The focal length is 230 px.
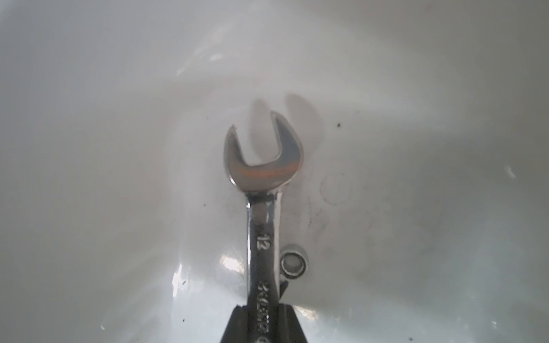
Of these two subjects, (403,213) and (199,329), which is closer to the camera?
(403,213)

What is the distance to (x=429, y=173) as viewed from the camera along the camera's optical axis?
89 millimetres

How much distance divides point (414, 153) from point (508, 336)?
3.16 inches

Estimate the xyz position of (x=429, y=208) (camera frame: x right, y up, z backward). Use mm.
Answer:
(59, -14, -92)

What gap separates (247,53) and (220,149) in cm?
3.5

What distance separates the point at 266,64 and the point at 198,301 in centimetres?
10.8

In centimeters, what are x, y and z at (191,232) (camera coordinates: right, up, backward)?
(-3.9, -2.7, -10.4)

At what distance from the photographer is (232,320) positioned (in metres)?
0.080

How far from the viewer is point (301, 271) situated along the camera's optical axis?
10.5 centimetres

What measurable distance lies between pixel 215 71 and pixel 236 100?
13 mm

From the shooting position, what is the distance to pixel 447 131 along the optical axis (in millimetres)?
85

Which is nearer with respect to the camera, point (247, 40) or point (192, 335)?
point (247, 40)

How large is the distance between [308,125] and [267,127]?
0.016 m

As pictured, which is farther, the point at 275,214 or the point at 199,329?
the point at 199,329

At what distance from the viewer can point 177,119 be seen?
0.093m

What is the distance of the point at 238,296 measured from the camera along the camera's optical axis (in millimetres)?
111

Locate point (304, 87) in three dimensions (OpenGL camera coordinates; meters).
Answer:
(0.011, 0.029, -0.087)

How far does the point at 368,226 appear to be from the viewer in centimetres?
9.7

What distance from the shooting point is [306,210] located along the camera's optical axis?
9.9cm

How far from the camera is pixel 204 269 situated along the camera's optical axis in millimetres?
109
